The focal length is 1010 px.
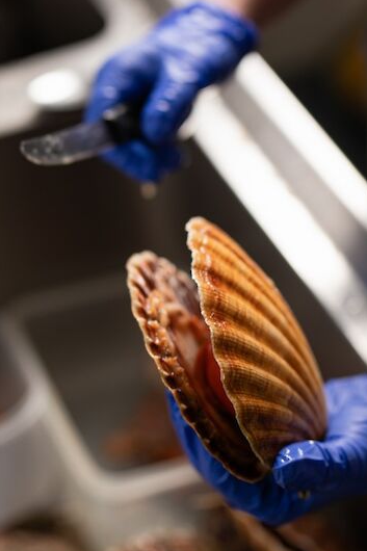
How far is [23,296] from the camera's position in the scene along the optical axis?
4.12 feet

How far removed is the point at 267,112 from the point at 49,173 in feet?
0.89

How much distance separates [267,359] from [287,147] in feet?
1.51

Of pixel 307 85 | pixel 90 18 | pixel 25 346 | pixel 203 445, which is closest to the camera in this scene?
pixel 203 445

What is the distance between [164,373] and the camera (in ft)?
1.84

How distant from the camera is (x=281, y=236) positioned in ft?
3.03

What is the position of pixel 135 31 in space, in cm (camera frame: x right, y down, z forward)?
(-6, -29, 121)

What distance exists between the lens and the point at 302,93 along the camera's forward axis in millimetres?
2060

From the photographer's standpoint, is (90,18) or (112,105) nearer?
(112,105)

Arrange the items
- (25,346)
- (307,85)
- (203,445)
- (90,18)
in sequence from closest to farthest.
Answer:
(203,445) < (25,346) < (90,18) < (307,85)

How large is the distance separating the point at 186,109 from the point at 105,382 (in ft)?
1.49

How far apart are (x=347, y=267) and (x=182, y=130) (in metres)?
0.26

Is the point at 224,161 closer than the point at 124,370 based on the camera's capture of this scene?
Yes

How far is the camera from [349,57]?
202cm

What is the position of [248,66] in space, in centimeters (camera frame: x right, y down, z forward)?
(7, -23, 108)

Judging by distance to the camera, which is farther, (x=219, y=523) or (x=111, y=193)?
(x=111, y=193)

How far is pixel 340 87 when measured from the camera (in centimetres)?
204

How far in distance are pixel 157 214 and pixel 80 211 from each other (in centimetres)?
9

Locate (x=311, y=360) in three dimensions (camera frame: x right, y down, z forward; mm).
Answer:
(82, 55, 651)

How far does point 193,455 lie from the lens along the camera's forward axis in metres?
0.67

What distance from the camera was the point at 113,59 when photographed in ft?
3.02

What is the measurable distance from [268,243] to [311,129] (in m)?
0.14

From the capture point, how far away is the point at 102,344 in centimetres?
127
